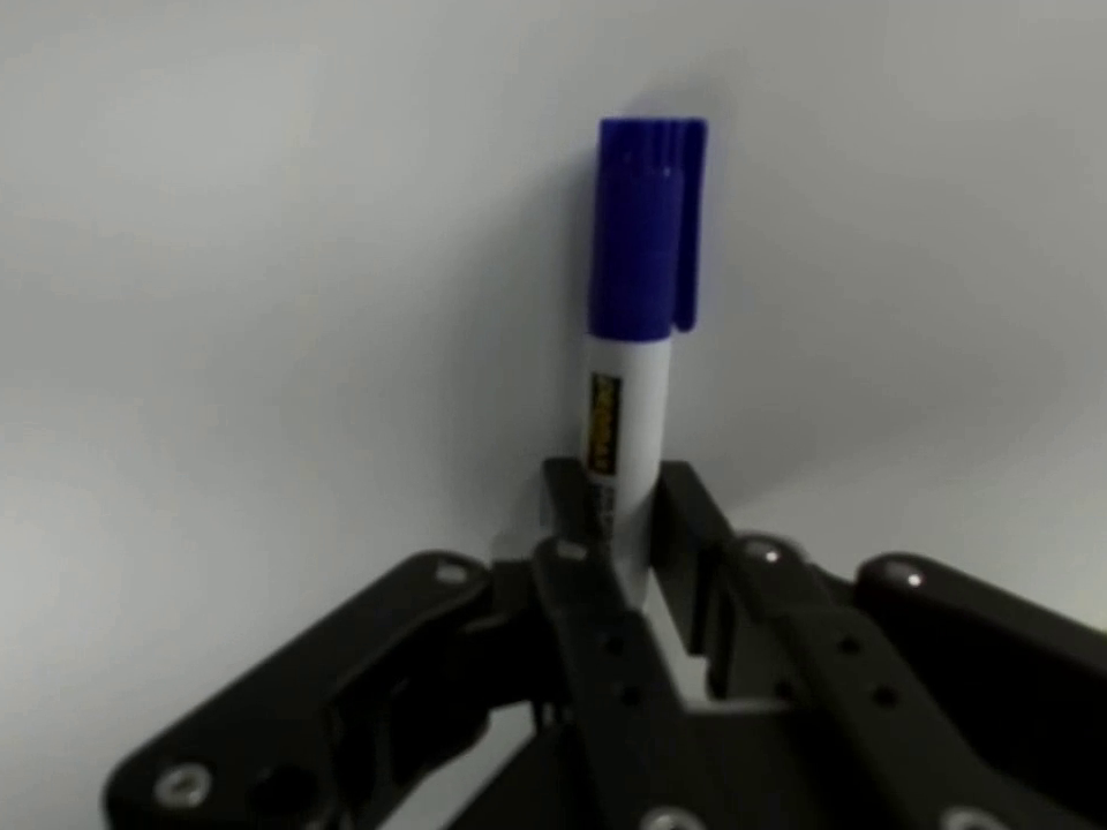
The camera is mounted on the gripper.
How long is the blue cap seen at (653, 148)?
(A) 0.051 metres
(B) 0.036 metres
B
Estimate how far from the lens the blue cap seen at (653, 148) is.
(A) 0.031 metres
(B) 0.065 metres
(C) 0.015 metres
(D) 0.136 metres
D
